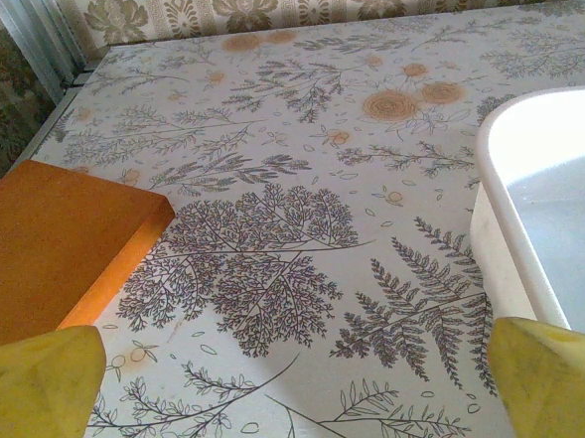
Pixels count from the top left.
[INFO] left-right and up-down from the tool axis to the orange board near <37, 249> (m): left by 0.136 and down by 0.041
